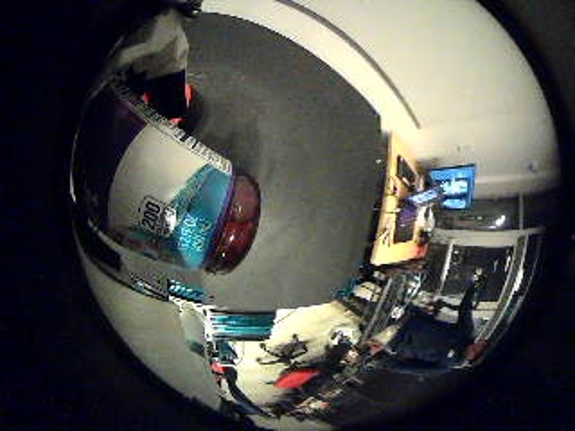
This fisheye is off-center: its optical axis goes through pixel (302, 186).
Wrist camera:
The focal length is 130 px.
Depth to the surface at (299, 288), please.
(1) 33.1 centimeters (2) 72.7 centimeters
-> 1
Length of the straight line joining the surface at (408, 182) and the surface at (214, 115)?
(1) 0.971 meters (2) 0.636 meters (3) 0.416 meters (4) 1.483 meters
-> 1
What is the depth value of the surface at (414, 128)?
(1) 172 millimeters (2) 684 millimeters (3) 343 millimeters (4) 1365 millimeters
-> 2
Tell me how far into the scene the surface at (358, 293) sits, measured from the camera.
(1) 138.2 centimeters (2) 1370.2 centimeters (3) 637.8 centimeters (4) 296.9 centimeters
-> 1
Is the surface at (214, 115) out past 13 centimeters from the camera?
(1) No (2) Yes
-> 2
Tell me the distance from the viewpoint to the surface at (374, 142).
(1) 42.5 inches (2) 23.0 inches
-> 2
